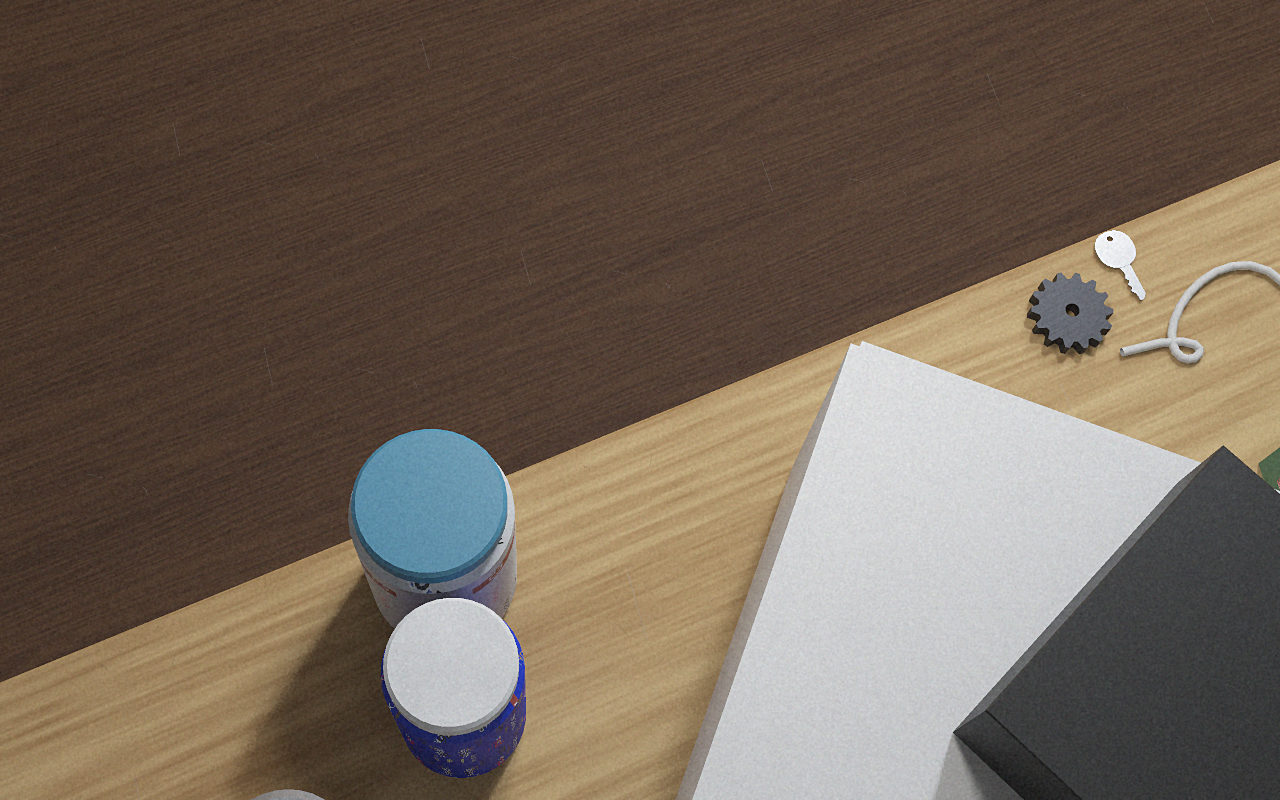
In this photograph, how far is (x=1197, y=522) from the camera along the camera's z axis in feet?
2.306

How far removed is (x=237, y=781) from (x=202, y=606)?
0.100 meters

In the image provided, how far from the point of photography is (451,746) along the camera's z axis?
776mm

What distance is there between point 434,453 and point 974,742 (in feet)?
0.948

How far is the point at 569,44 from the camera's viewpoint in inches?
78.75

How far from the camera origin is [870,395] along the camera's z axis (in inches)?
30.54

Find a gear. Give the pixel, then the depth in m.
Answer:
[1064, 324], 0.994 m

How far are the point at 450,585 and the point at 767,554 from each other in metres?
0.174

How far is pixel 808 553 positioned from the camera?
746 millimetres

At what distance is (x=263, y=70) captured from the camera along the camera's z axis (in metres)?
1.961

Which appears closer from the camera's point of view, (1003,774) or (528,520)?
(1003,774)

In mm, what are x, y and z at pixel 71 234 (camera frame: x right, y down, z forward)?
(-656, -191, 1870)

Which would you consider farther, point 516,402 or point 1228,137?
point 1228,137

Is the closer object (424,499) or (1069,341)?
(424,499)

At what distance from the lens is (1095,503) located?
76.3 cm

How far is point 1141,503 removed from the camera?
76.5 centimetres

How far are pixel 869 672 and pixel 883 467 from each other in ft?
0.321

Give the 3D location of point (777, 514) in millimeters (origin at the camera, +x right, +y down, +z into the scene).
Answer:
(78, 65, 922)
